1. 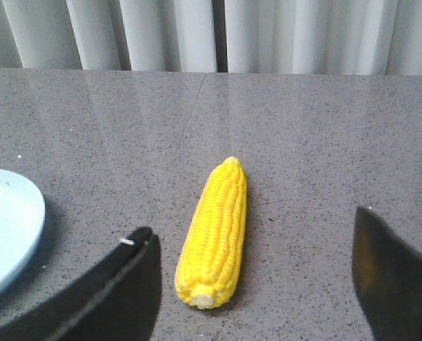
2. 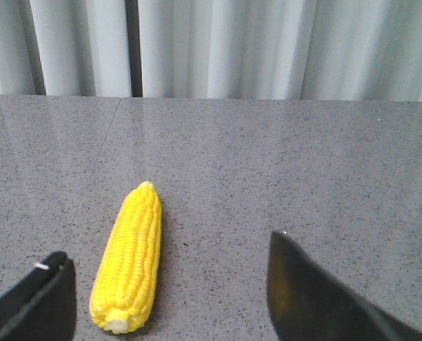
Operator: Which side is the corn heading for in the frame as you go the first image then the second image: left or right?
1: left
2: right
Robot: 1
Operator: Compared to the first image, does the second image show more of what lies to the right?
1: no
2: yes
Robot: 2
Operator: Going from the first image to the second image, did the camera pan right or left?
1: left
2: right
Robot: 2
